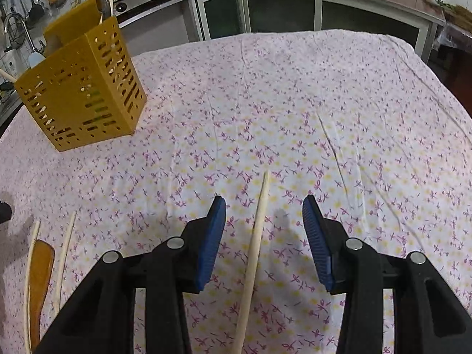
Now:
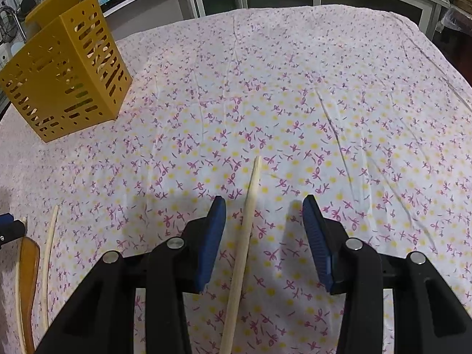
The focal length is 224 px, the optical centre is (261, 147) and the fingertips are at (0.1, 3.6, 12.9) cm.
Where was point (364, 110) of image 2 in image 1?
[359, 130]
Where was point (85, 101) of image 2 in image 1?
[104, 116]
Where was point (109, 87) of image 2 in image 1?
[127, 104]
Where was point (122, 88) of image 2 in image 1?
[138, 105]
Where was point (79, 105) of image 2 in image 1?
[98, 119]
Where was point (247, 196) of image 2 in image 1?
[259, 204]
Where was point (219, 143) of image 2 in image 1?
[232, 159]
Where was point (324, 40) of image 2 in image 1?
[325, 66]
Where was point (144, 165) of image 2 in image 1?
[164, 176]
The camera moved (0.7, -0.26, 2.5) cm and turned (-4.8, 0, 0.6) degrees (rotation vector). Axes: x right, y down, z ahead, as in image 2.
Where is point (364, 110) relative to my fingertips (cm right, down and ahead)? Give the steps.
In image 1: (359, 130)
Lens distortion: too large to triangulate
Depth: about 17.2 cm
Right of the camera: about 8.6 cm
Down from the camera: about -3.1 cm
From the fingertips = (right, down, depth) - fingertips = (8.6, -3.1, 17.2) - (0.1, 3.6, 12.9) = (8.5, -6.7, 4.3) cm
Is that point where the fingertips would close? no
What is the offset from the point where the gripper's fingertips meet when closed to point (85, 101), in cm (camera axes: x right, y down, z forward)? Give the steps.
In image 1: (104, 116)
Lens distortion: too large to triangulate
Depth: about 17.7 cm
Right of the camera: about -18.5 cm
Down from the camera: about -4.8 cm
From the fingertips = (right, down, depth) - fingertips = (-18.5, -4.8, 17.7) - (0.1, 3.6, 12.9) = (-18.6, -8.4, 4.8) cm
Is that point where the fingertips would close? no
